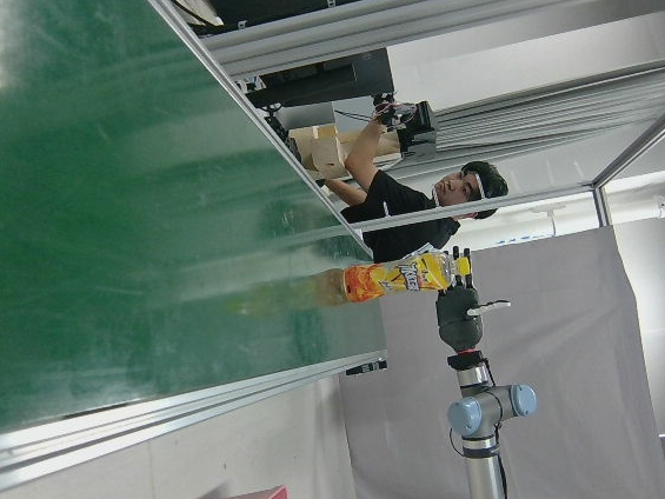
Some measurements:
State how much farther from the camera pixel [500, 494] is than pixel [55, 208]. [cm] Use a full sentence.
Pixel [500, 494] is farther from the camera than pixel [55, 208] by 94.0 centimetres.
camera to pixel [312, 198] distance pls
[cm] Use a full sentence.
Looking through the camera, pixel [312, 198] is about 81.7 centimetres away.
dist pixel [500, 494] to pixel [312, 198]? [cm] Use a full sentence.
The Euclidean distance from pixel [500, 494] to pixel [312, 198] measures 81.0 centimetres.
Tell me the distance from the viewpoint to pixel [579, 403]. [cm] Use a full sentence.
Looking through the camera, pixel [579, 403] is about 157.3 centimetres away.
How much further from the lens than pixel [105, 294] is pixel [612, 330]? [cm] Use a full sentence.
With pixel [105, 294] set to zero depth, pixel [612, 330] sits at 134.2 centimetres.
